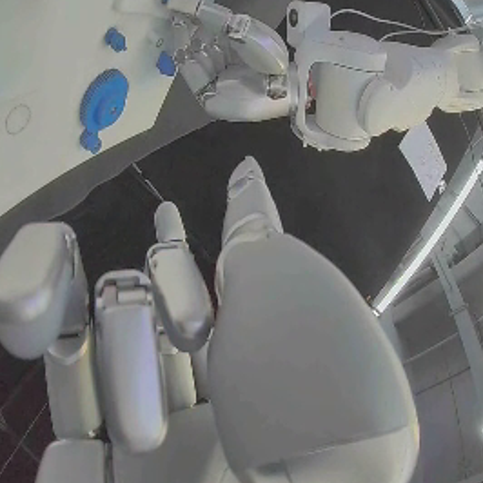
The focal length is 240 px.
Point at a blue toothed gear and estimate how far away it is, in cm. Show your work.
Location: (102, 102)
Edge pixels: (89, 131), (119, 71)
Apparent size = sqrt((119 - 89)^2 + (131 - 71)^2) = 67 px
Actual size: about 5.9 cm
Depth = focal length * actual size / apparent size = 240 * 5.9 / 67 = 21.1 cm
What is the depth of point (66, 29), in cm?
12.4
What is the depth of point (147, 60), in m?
0.248
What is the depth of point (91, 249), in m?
0.751
